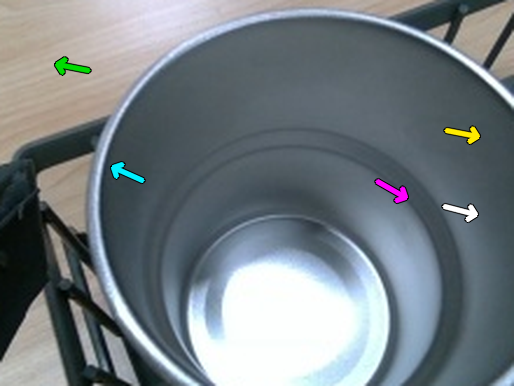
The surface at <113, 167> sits 8 cm from the camera.
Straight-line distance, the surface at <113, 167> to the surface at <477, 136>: 6 cm.
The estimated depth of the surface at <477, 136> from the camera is 9 cm.
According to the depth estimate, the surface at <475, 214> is 9 cm from the camera.
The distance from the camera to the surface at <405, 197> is 11 cm.
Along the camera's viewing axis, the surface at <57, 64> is 26 cm out.
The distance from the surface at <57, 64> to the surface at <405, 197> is 22 cm.
